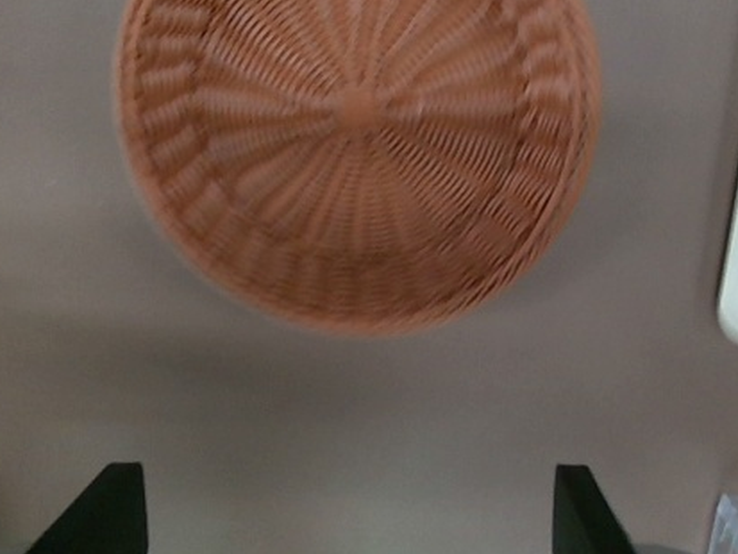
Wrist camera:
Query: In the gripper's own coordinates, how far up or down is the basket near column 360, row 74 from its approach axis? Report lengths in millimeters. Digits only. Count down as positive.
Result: -119
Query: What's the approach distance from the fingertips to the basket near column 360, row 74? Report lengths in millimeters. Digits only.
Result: 312
